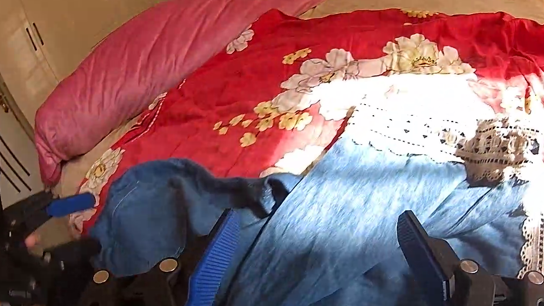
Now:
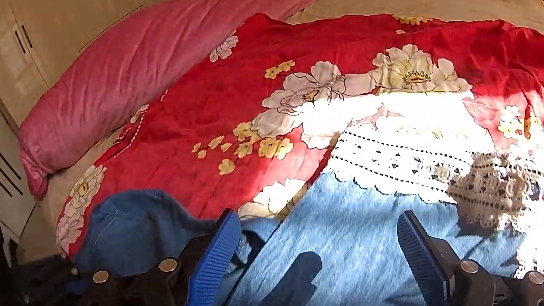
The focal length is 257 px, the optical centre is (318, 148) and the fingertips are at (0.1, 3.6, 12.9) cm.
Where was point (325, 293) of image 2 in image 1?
[346, 236]
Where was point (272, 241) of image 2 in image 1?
[296, 190]
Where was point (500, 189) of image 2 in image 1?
[502, 146]
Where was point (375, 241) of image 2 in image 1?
[392, 189]
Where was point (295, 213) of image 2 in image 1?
[317, 168]
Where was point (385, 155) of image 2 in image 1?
[397, 122]
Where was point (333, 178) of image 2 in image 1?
[351, 141]
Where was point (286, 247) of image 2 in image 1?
[310, 195]
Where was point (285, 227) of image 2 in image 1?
[308, 179]
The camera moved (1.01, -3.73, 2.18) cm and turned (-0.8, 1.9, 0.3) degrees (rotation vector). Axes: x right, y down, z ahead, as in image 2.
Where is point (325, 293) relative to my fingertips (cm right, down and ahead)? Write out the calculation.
Match in image 1: (346, 236)
Lens distortion: too large to triangulate
Depth ≈ 15.8 cm
Right of the camera ≈ 0.5 cm
Down from the camera ≈ 10.1 cm
Offset = (right, down, depth) − fingertips = (0.5, 10.1, 15.8) − (0.1, 3.6, 12.9) = (0.4, 6.5, 2.9) cm
Between the fingers? no
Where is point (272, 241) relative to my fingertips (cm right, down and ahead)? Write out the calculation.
Match in image 1: (296, 190)
Lens distortion: too large to triangulate
Depth ≈ 17.8 cm
Right of the camera ≈ -3.4 cm
Down from the camera ≈ 6.8 cm
Offset = (right, down, depth) − fingertips = (-3.4, 6.8, 17.8) − (0.1, 3.6, 12.9) = (-3.5, 3.2, 4.9) cm
Between the fingers? no
